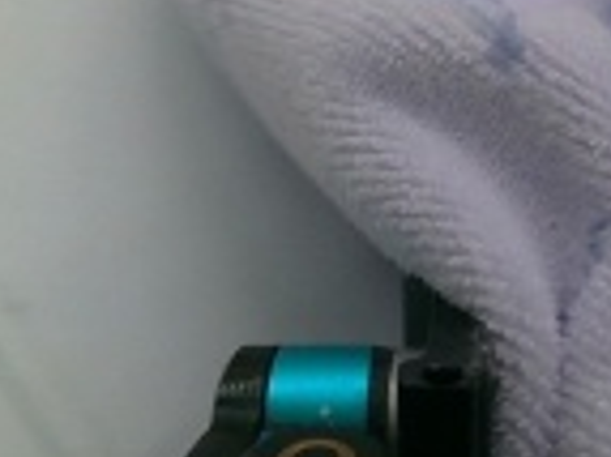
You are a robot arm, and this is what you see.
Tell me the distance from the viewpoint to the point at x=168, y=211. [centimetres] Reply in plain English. 13.5 centimetres, roughly.
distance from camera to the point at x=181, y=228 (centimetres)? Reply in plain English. It's about 13.3 centimetres away.
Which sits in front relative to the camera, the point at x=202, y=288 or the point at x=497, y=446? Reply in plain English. The point at x=497, y=446, by the look of it.
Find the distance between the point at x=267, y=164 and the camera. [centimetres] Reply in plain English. That's 13.9 centimetres.
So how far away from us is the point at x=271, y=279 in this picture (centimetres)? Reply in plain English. Depth: 12.9 centimetres.
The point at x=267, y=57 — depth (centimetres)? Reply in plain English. About 10.2 centimetres.
